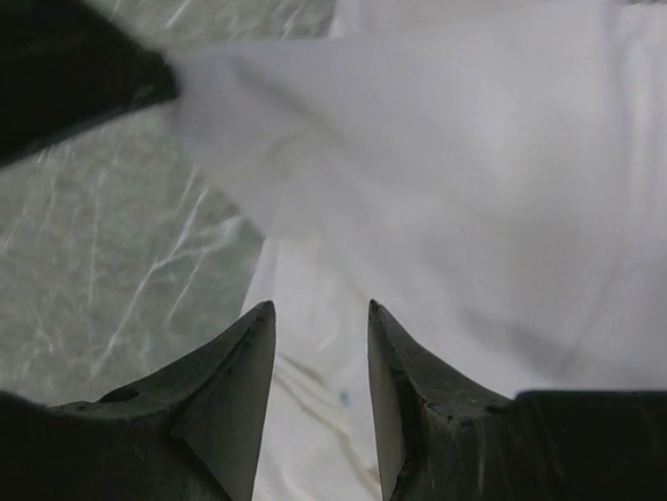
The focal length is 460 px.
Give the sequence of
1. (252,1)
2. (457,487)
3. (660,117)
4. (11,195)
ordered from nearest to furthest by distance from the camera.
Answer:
(457,487) < (660,117) < (252,1) < (11,195)

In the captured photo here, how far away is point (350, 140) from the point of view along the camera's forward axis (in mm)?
225

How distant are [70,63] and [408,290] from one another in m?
0.163

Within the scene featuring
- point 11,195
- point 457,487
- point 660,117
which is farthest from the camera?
point 11,195

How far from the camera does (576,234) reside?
0.197m

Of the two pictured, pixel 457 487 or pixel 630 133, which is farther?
pixel 630 133

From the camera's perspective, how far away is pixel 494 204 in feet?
0.682

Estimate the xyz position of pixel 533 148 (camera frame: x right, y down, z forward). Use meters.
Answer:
(0.089, -0.045, 0.201)

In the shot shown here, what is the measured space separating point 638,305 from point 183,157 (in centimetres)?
25.3

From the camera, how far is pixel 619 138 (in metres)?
0.188

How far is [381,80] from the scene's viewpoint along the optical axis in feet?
0.712

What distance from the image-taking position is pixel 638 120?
18.5 centimetres

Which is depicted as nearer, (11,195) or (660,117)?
(660,117)

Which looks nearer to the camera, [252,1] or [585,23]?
[585,23]

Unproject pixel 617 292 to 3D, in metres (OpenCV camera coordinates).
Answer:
(0.121, 0.018, 0.192)

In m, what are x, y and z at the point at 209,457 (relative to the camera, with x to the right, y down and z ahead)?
(-0.021, 0.035, 0.077)

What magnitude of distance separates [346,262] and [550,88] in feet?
0.400

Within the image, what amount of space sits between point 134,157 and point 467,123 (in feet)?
0.695

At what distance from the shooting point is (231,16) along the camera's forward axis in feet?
0.857

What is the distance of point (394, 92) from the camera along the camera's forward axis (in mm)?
217

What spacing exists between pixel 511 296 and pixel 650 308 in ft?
0.179

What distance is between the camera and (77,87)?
0.128 meters

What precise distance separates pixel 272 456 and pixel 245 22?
0.252 m
